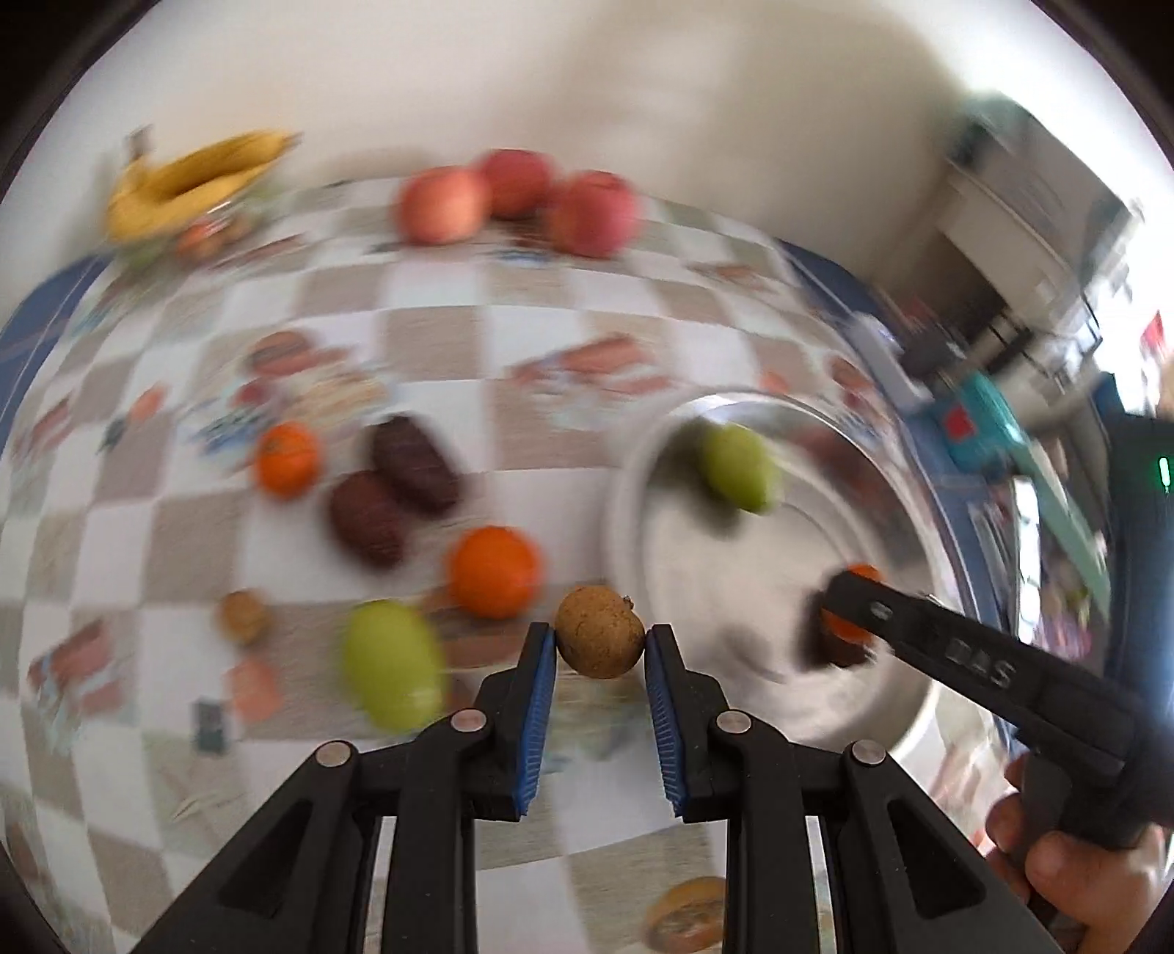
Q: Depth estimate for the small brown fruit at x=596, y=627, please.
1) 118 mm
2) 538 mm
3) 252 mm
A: 1)
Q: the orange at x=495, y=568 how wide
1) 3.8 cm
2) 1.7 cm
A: 1)
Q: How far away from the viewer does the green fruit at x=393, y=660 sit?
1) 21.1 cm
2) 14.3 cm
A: 2)
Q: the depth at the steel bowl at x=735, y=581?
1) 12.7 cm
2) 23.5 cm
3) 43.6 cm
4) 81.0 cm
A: 2)
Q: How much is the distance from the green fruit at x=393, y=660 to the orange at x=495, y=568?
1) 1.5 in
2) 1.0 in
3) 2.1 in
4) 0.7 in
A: 3)
